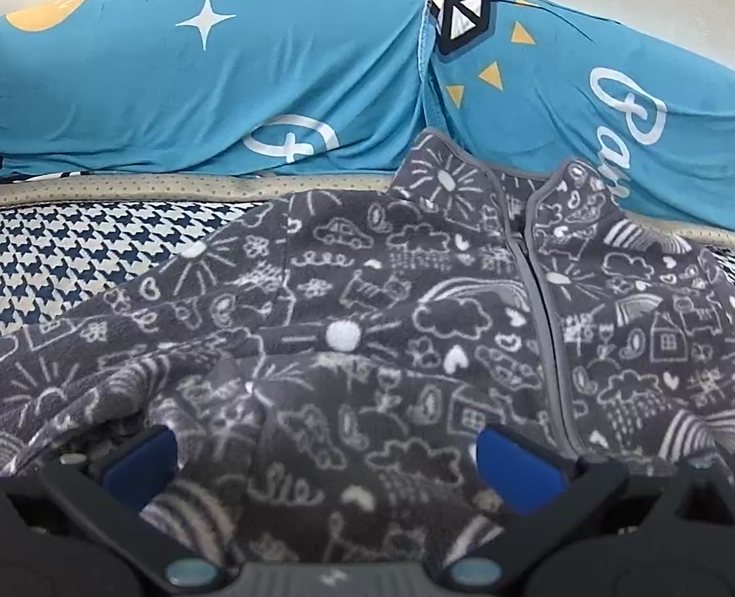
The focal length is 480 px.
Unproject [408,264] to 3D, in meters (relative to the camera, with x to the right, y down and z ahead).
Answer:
(0.024, -0.020, 0.281)

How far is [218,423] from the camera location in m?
0.148

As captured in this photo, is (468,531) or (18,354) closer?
(468,531)

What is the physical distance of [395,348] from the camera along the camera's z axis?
236mm

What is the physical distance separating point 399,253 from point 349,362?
0.340 ft

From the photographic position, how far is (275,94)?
35.2 cm

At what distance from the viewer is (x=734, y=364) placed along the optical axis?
0.235m

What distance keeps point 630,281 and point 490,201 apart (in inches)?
4.36

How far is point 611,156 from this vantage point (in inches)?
14.45

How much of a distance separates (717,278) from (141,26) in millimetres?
490

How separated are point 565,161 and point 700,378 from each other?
187 mm

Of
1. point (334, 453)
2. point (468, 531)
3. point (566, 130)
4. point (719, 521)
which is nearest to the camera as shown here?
point (719, 521)

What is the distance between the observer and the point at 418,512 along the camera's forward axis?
0.477 ft

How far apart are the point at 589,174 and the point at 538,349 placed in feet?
0.521

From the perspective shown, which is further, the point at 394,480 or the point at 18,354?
the point at 18,354

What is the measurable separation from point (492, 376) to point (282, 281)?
0.122m

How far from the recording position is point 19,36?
318 mm

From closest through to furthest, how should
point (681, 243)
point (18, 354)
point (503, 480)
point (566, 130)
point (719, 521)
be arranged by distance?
1. point (719, 521)
2. point (503, 480)
3. point (18, 354)
4. point (681, 243)
5. point (566, 130)

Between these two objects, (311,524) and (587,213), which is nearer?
(311,524)

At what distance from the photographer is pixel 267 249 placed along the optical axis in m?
0.276

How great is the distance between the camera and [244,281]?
0.264 metres

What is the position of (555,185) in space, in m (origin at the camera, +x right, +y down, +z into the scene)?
(0.144, -0.087, 0.342)

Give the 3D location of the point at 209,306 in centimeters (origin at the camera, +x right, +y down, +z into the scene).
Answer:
(-8.3, 0.4, 24.5)
